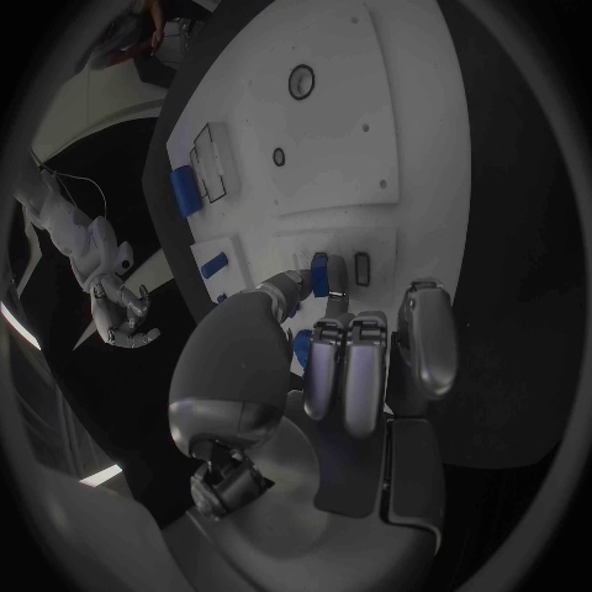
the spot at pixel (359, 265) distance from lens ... 12.7 cm
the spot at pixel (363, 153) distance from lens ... 8.7 cm
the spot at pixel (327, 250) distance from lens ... 13.8 cm
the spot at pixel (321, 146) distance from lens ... 9.9 cm
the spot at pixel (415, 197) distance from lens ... 8.8 cm
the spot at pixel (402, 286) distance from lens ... 12.1 cm
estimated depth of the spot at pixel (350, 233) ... 11.9 cm
